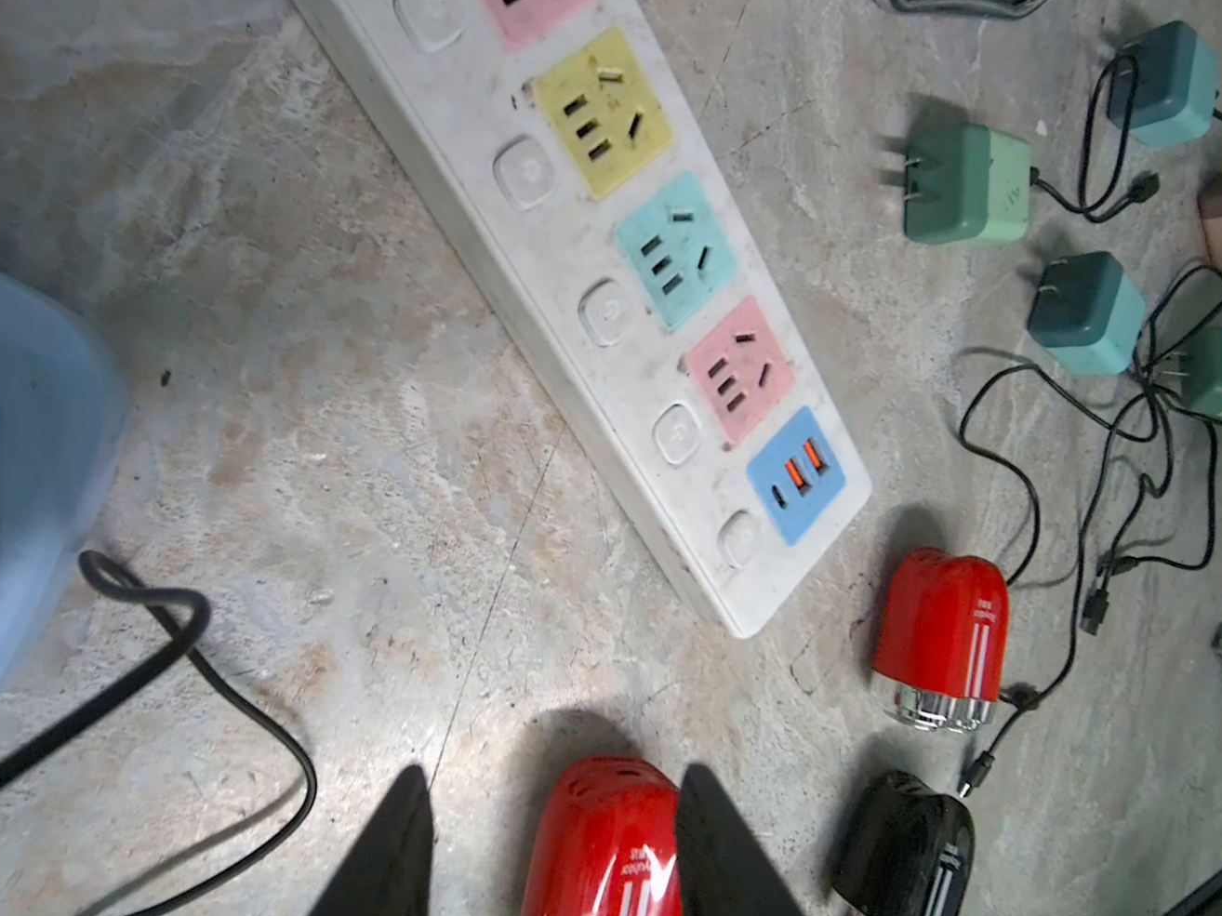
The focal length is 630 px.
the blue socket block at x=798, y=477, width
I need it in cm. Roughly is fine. 3
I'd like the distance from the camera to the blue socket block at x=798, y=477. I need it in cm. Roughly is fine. 22
